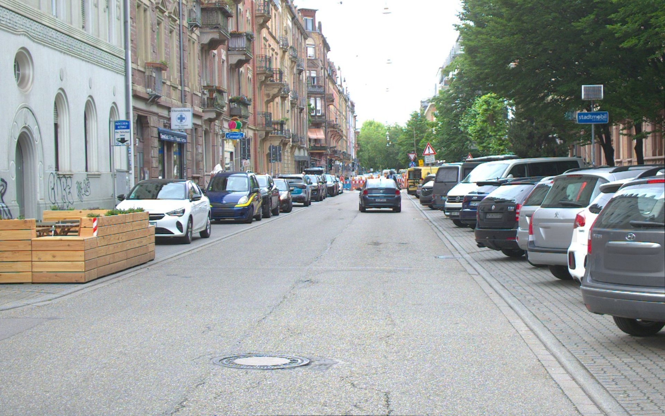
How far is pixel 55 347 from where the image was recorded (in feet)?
34.2

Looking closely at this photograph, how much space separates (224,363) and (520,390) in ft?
8.16

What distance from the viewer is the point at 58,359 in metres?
9.82

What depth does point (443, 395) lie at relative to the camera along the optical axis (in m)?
8.47

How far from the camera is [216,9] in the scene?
52.8 metres

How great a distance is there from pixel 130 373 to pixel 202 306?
15.4 feet

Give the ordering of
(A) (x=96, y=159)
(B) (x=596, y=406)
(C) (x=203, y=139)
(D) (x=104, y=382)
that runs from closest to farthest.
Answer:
(B) (x=596, y=406)
(D) (x=104, y=382)
(A) (x=96, y=159)
(C) (x=203, y=139)

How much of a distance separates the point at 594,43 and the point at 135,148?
14.4m

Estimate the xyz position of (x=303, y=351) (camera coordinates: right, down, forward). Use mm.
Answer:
(-237, 1290, 10424)

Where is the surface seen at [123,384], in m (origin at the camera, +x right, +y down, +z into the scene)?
(-1.51, 1.31, 8.66)

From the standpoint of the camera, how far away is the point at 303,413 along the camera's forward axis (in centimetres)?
782

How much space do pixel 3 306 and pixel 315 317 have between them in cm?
373

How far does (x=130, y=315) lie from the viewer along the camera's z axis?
12.9m

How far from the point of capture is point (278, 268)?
19814 mm

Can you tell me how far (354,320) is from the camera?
499 inches

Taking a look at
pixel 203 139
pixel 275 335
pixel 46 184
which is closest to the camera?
pixel 275 335

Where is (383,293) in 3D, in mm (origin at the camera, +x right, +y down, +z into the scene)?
(696, 1163, 15434)

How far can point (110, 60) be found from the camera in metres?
34.4

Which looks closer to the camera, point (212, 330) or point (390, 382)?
point (390, 382)

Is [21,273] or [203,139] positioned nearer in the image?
[21,273]

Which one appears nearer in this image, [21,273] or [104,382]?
[104,382]

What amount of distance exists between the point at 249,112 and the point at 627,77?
106ft

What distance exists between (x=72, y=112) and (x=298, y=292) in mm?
16818
